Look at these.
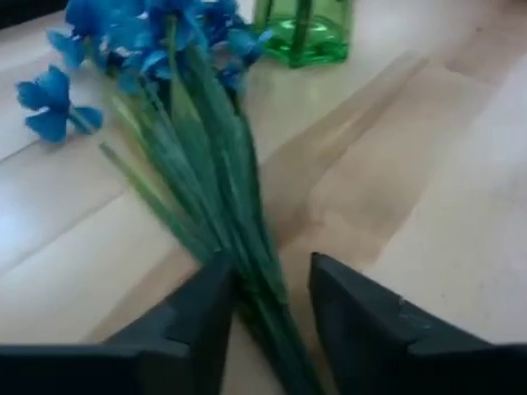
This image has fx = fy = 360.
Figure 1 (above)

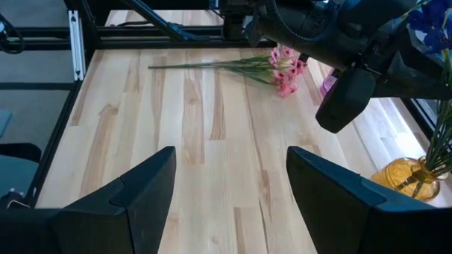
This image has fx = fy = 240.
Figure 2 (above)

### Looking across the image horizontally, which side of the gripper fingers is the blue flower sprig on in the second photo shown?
right

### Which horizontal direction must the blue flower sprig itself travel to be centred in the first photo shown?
right

